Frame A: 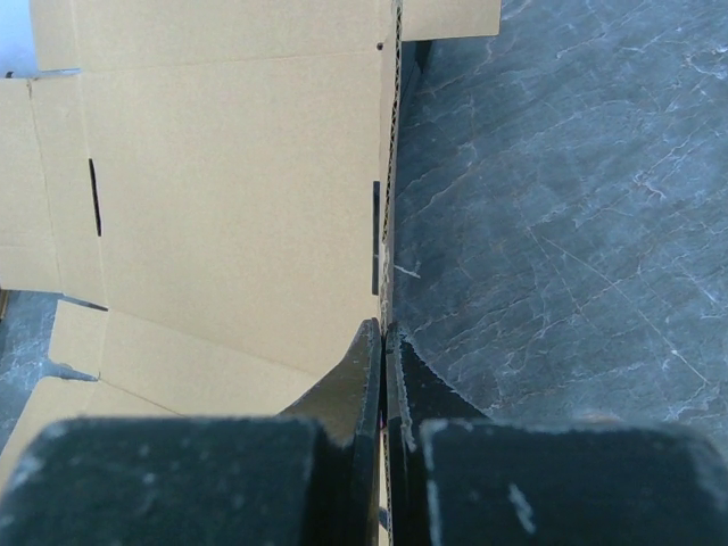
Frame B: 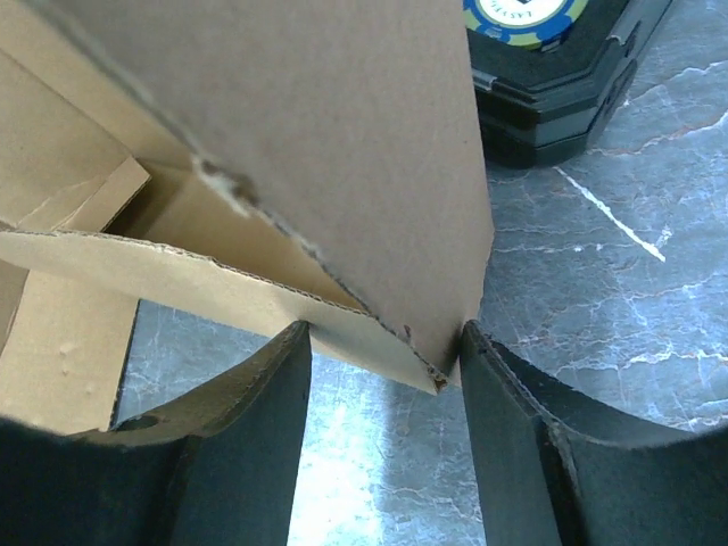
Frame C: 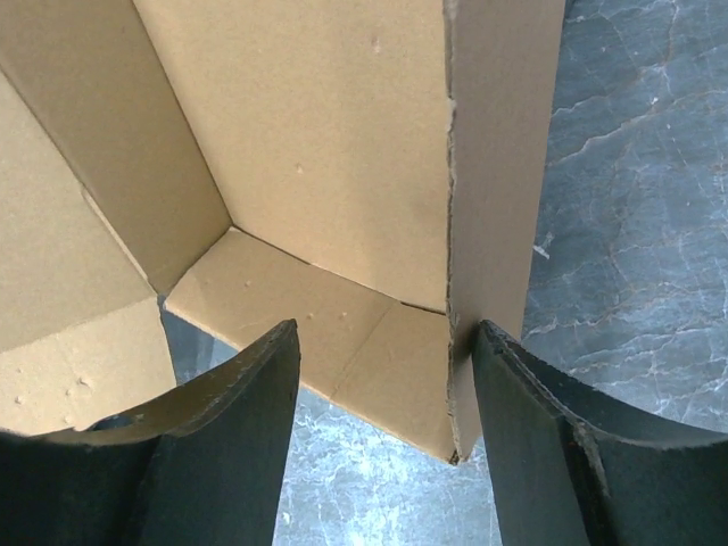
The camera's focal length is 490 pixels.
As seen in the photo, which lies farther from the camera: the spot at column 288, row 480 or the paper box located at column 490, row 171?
spot at column 288, row 480
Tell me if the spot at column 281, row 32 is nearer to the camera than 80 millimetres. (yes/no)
No.
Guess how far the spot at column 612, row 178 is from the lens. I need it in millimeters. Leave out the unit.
220
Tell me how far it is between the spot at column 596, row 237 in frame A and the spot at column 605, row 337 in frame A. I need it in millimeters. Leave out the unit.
60
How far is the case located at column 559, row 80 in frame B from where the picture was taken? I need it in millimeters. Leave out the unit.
130
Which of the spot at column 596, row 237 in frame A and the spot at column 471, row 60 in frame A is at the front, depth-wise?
spot at column 596, row 237 in frame A
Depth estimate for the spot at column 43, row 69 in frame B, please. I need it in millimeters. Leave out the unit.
170
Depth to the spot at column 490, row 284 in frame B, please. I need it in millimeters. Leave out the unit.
177
